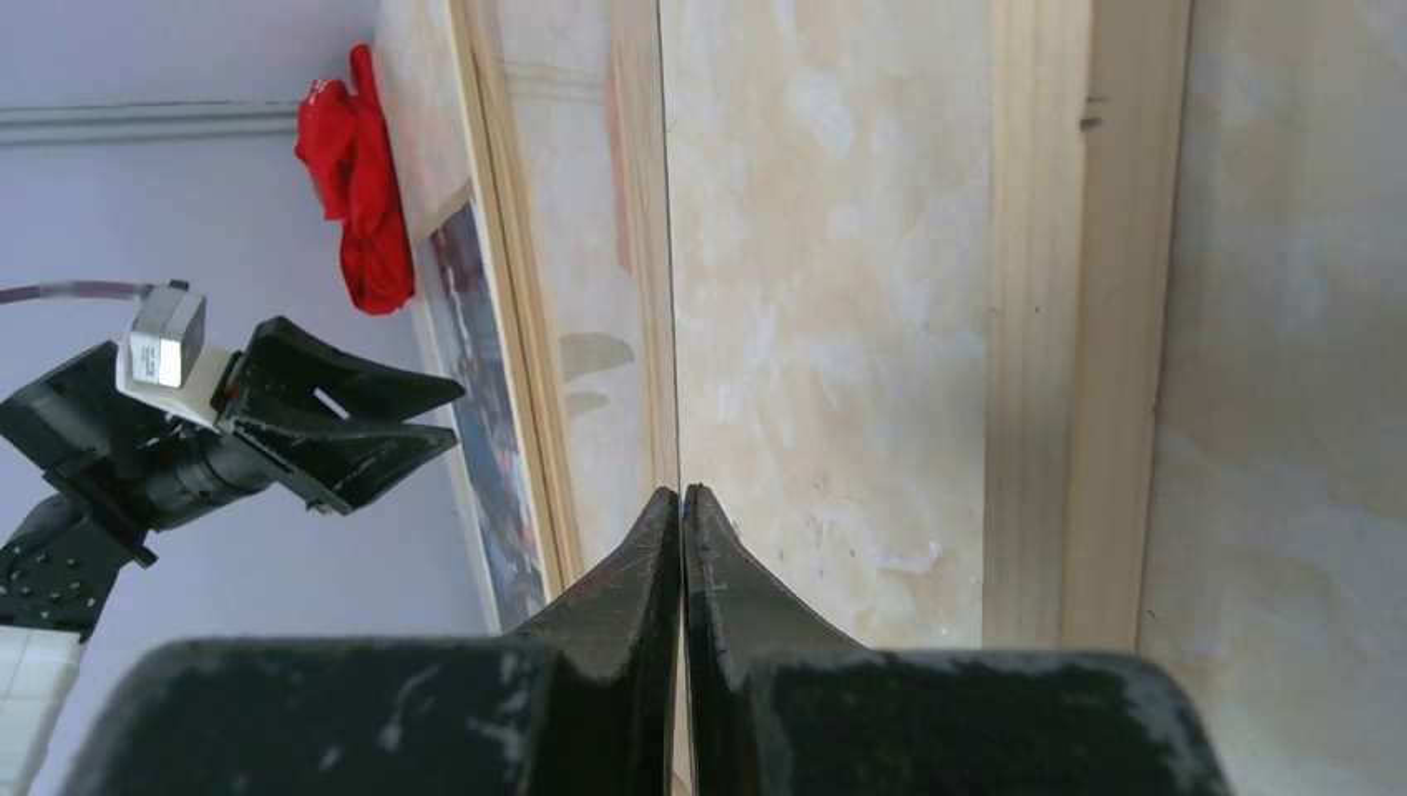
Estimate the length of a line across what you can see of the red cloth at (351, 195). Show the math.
True size: about 24.1 cm
Edge pixels: (327, 81), (376, 314)
Apparent size = sqrt((376 - 327)^2 + (314 - 81)^2) = 238 px
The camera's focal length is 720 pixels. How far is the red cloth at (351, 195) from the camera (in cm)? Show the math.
Distance = focal length * true size / apparent size = 720 * 24.1 / 238 = 72.9 cm
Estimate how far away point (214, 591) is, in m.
0.817
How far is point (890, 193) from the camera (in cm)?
14.6
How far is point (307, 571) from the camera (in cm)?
86.1
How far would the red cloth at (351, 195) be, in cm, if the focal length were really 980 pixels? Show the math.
Distance = focal length * true size / apparent size = 980 * 24.1 / 238 = 99.2 cm
